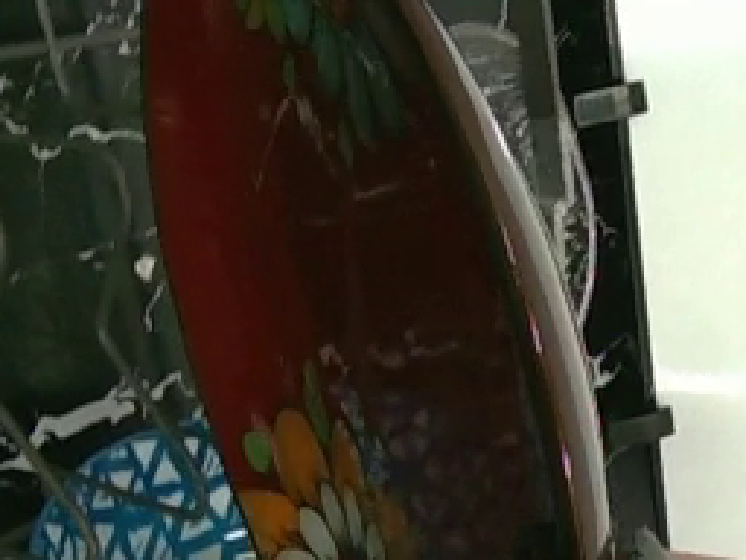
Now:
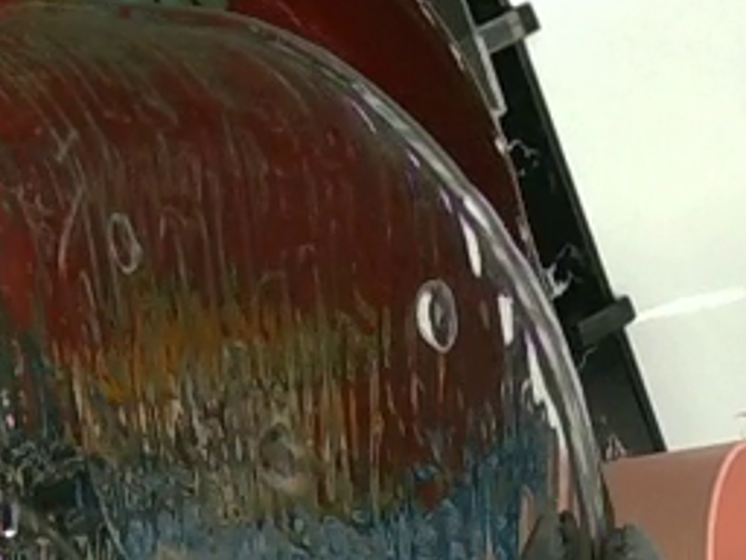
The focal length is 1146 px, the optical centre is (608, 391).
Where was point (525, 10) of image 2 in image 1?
[636, 88]
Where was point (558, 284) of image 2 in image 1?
[603, 374]
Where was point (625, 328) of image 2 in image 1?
[659, 441]
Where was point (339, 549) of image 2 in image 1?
out of view
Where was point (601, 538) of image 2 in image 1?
on the gripper
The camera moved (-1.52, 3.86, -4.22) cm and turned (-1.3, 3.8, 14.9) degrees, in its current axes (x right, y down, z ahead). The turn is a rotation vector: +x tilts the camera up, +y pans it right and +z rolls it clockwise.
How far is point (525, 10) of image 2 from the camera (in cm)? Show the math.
In image 1: (636, 88)
Lens distortion: small
Without the rotation = (636, 88) rotated by (1.3, -3.8, -14.9) degrees = (478, 72)
Parallax in y = 72 - 10 = 62 px
Pixels from centre = 72 - 391 = -319 px
Depth = (focal length * move down - pixels from centre * move ahead) / parallax = (1146 * 3.86 - (-319) * (-4.22)) / 62 = (4423.56 - 1346.18) / 62 = 3077.38 / 62 = 49.6 cm
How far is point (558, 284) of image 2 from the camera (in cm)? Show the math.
In image 1: (603, 374)
Lens distortion: small
Without the rotation = (603, 374) rotated by (1.3, -3.8, -14.9) degrees = (520, 360)
Parallax in y = 360 - 284 = 76 px
Pixels from centre = 360 - 391 = -31 px
Depth = (focal length * move down - pixels from centre * move ahead) / parallax = (1146 * 3.86 - (-31) * (-4.22)) / 76 = (4423.56 - 130.82) / 76 = 4292.74 / 76 = 56.5 cm
